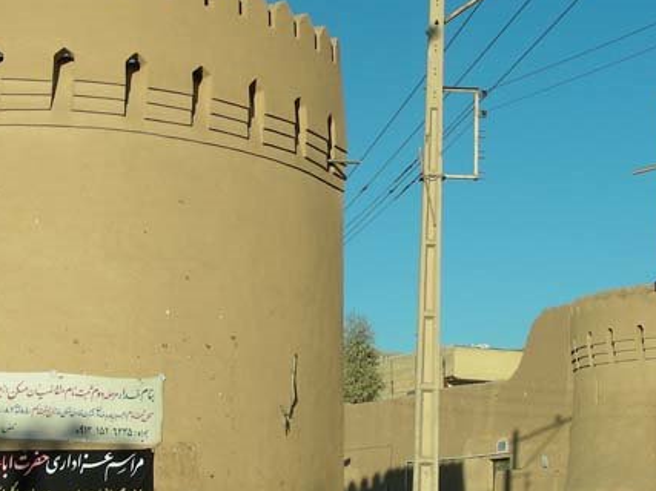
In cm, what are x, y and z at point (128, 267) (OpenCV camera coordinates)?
(-236, 27, 1561)

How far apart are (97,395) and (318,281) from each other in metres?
3.76

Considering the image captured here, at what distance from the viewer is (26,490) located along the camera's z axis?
14857mm

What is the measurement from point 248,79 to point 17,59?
9.49 feet

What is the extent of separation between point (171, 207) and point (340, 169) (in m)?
3.35

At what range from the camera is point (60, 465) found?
49.1 ft

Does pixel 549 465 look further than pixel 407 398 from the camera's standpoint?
No

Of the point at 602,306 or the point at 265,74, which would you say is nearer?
the point at 265,74

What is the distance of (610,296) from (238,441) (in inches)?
589

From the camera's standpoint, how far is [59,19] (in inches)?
627

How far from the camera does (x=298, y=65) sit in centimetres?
1775

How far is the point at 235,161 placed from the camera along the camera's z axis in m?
16.7

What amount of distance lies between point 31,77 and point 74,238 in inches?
79.2

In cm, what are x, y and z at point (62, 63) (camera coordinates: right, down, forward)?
(-320, -219, 1603)

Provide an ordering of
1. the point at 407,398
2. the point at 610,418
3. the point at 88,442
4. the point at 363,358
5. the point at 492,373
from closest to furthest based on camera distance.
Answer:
1. the point at 88,442
2. the point at 610,418
3. the point at 407,398
4. the point at 492,373
5. the point at 363,358

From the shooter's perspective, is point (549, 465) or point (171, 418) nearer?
point (171, 418)

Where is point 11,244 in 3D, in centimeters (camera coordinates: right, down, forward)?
(-366, -1, 1538)

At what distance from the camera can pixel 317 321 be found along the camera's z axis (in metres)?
17.5

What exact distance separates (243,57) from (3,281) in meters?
4.22

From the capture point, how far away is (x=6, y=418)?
14944 mm

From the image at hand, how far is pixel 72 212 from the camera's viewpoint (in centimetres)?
1557

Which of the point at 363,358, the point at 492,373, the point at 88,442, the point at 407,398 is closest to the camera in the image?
the point at 88,442

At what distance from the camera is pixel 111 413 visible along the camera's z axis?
49.8 ft
